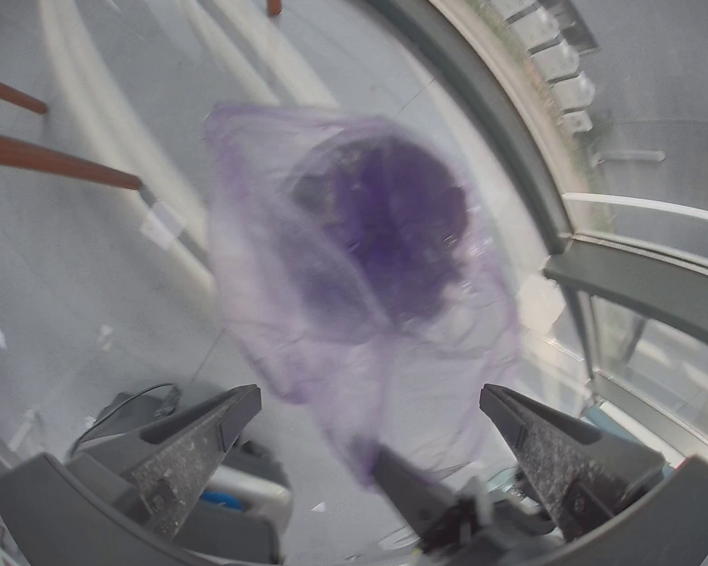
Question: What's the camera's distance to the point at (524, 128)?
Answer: 16.4 inches

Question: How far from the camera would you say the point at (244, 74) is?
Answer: 12.0 inches

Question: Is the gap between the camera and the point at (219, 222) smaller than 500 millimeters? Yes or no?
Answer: yes

